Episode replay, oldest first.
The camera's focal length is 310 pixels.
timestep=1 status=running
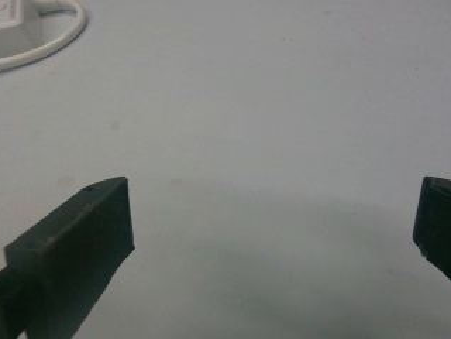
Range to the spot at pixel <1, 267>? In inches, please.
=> 5.5 inches.
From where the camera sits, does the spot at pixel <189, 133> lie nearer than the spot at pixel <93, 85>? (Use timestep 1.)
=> Yes.
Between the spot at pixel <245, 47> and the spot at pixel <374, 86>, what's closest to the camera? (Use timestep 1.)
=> The spot at pixel <374, 86>.
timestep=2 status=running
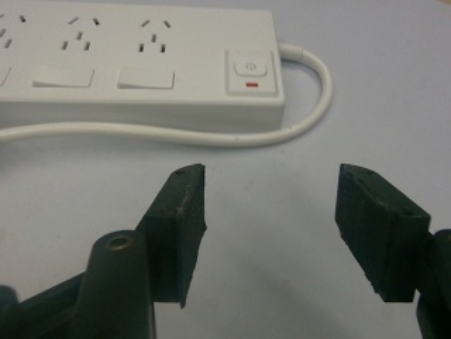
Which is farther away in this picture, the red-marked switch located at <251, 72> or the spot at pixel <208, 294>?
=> The red-marked switch located at <251, 72>.
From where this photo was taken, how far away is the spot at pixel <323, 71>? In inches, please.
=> 7.9 inches.
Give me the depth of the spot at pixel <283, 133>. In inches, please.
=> 7.0 inches.
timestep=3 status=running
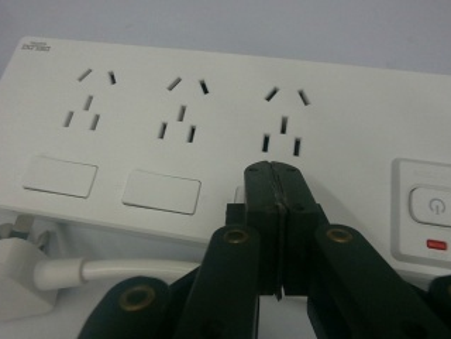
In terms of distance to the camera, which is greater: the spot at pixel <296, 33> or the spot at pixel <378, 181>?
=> The spot at pixel <296, 33>.
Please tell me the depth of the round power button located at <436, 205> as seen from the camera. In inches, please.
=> 4.1 inches.
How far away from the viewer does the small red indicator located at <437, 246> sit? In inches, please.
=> 4.0 inches.
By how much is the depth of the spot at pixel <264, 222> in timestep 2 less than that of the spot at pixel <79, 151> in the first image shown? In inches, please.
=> 1.1 inches.
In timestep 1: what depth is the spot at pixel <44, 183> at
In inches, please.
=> 6.8 inches.
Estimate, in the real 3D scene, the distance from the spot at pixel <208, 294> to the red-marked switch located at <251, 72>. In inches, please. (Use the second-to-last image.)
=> 4.7 inches.
